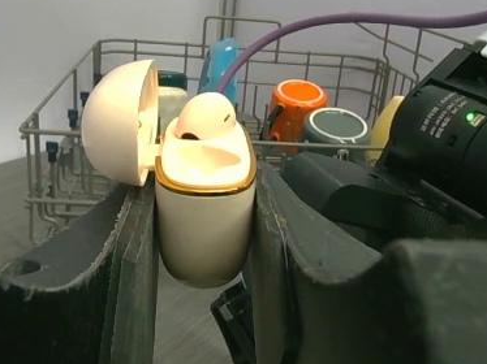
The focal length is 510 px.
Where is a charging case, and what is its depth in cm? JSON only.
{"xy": [205, 178], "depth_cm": 10.8}
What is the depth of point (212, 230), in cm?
10.9
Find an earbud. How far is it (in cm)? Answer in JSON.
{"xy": [207, 116], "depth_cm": 11.9}
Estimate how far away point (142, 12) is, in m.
0.908
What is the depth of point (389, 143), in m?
0.273
